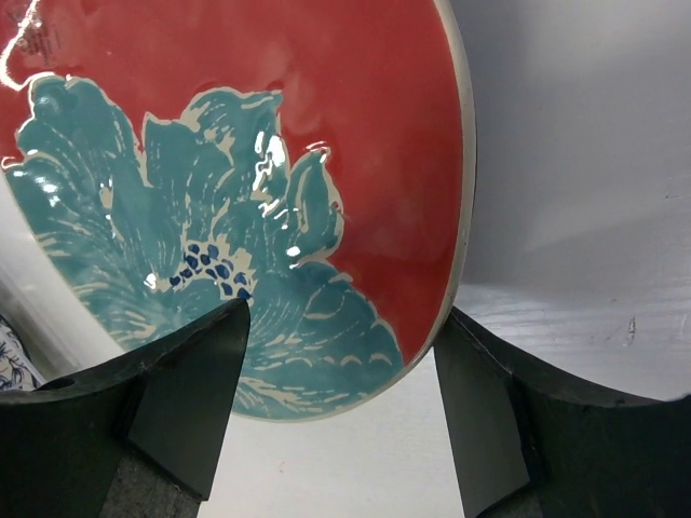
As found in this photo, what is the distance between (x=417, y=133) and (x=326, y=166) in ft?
0.110

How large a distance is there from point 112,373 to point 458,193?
0.086 meters

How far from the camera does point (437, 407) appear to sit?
0.184 meters

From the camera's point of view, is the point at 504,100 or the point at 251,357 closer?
the point at 504,100

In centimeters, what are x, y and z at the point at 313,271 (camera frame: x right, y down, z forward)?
(-1.4, 0.5, 14.7)

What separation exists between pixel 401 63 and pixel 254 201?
73mm

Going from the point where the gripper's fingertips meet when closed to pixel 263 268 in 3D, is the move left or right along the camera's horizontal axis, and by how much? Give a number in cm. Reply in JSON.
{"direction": "left", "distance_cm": 2.9}

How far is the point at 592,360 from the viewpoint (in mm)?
146

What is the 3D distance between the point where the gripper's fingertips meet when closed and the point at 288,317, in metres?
0.022

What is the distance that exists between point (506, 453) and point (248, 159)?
119 millimetres

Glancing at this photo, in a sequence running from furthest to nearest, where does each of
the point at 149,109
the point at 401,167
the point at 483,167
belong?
1. the point at 149,109
2. the point at 483,167
3. the point at 401,167

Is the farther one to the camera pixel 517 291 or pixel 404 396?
pixel 404 396

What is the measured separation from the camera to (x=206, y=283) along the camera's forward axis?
178 mm

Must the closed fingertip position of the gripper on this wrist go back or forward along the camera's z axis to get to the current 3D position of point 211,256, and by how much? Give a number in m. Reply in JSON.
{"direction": "forward", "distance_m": 0.023}

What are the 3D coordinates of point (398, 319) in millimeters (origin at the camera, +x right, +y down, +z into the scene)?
(13, 20, 130)

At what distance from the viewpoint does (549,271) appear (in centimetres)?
14.1

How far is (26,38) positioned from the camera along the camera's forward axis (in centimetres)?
16.2

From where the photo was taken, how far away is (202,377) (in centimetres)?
10.6

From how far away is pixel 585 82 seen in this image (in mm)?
117

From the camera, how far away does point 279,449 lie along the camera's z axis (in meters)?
0.248

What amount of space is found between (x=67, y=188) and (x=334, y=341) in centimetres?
14.0

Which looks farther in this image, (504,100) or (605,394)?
(504,100)

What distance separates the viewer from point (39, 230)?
0.646 ft

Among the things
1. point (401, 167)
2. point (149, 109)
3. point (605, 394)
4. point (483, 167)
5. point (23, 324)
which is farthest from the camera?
point (23, 324)

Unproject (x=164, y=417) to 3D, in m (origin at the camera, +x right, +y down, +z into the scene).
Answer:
(-0.039, 0.033, 0.086)

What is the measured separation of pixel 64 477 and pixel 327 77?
10.7cm

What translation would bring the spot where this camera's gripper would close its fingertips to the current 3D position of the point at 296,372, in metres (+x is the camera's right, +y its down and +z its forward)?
(-0.017, 0.026, 0.015)
